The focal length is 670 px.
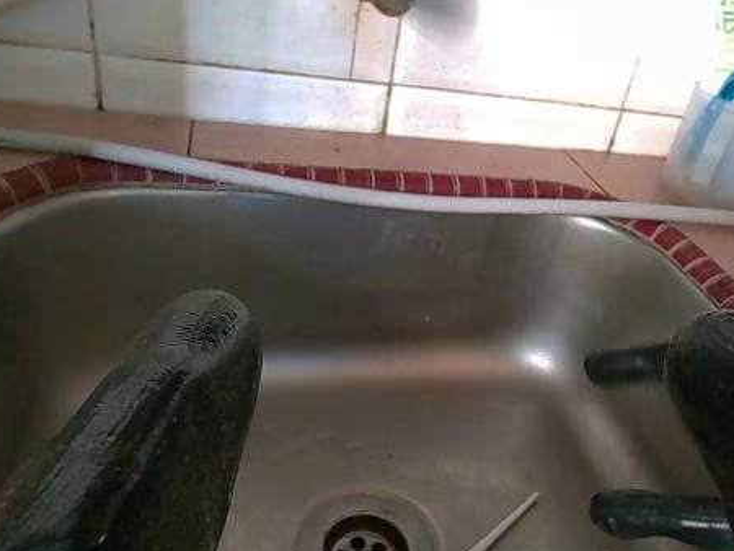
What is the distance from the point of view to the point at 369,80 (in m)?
0.465

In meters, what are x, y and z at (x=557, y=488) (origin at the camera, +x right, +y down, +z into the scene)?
(0.129, 0.145, 0.430)

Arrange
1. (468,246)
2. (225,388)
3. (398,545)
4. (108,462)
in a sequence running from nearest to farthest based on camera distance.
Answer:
(108,462)
(225,388)
(398,545)
(468,246)

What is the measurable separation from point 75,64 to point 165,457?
0.422 m

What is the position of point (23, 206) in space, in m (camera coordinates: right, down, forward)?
(-0.175, -0.035, 0.351)

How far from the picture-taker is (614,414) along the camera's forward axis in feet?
1.465

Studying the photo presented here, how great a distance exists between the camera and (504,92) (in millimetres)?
487

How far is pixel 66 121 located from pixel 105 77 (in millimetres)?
39

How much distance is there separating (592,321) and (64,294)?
0.340 metres

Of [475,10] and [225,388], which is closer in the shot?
[225,388]

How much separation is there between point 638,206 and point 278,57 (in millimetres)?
262

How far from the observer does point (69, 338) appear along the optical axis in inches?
15.38

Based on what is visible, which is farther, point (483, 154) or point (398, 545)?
point (483, 154)

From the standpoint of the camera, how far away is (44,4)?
0.406 m

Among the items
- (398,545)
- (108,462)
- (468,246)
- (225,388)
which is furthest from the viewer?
(468,246)

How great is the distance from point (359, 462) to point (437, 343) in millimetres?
109

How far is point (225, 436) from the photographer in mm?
85

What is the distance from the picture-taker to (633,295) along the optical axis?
426 millimetres

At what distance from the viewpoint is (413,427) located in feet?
1.515

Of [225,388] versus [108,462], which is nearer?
[108,462]

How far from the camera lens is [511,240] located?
1.459ft

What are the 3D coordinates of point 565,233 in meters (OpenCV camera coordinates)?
(0.136, -0.029, 0.440)

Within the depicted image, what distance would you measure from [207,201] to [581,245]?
24.6 cm
